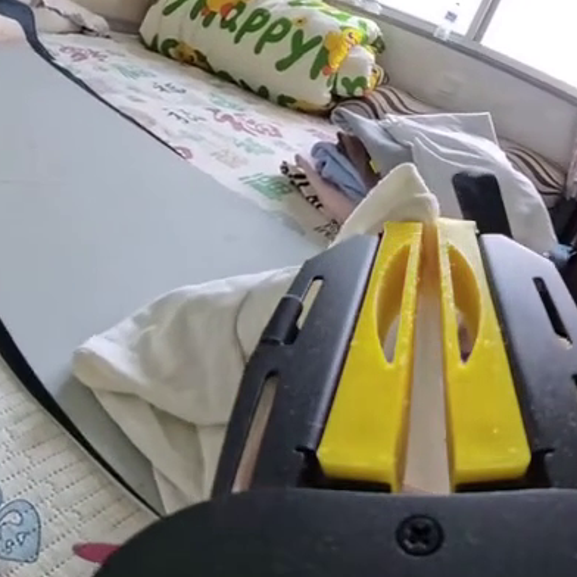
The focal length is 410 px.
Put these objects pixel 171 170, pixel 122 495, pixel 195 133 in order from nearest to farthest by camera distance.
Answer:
1. pixel 122 495
2. pixel 171 170
3. pixel 195 133

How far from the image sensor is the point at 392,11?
5.406 ft

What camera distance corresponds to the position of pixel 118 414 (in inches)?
11.05

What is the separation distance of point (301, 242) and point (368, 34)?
1286mm

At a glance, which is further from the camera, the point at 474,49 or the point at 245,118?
the point at 474,49

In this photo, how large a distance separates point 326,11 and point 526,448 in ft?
5.543

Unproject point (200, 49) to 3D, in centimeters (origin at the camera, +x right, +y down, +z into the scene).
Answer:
(-39.5, -88.8, 146.2)

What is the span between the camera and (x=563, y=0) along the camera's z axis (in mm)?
1270

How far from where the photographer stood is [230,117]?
105.8cm

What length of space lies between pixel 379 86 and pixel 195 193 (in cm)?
124.5

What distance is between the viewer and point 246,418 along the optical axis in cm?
8.0

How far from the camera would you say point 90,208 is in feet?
1.601

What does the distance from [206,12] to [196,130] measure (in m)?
0.880

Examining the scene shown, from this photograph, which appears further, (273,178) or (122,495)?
(273,178)

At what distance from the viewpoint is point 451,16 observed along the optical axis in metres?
1.537

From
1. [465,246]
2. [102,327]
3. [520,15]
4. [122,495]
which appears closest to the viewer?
[465,246]

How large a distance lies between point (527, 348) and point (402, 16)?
204.3 centimetres

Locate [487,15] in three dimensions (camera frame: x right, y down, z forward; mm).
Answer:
(858, -1273, 1483)

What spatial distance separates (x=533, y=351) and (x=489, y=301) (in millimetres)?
17

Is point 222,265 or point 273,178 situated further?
point 273,178

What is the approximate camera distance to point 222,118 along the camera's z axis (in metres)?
1.015

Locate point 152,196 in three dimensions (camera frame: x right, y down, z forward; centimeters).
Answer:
(-19.1, -11.7, 56.2)

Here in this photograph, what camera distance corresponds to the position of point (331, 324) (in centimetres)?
9.0
